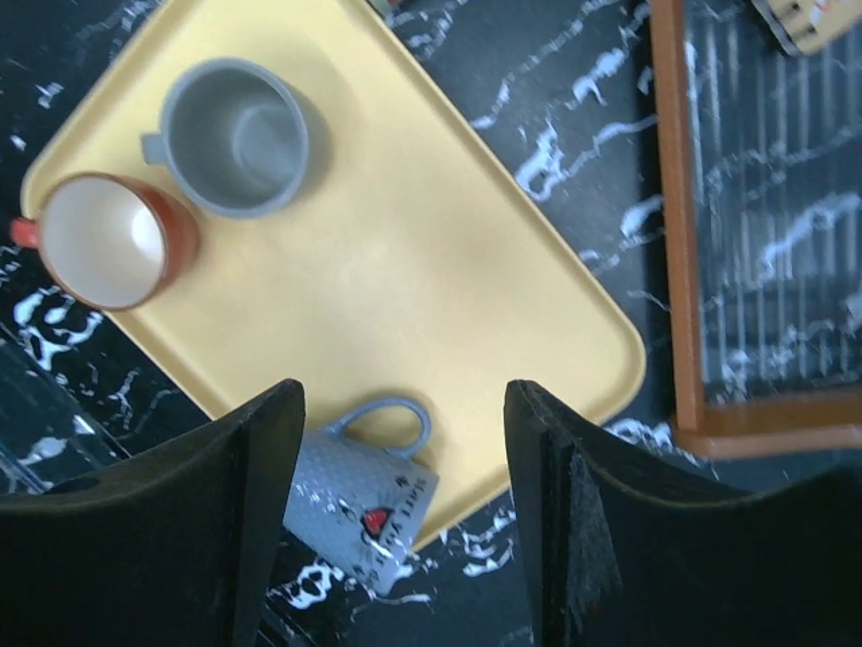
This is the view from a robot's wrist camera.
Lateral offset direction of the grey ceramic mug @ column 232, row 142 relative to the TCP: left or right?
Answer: Left.
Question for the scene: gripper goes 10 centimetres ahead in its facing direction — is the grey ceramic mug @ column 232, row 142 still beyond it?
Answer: Yes.
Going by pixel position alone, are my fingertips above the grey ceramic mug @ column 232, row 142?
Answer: No.
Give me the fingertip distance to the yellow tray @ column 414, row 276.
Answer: Approx. 14.7 centimetres.
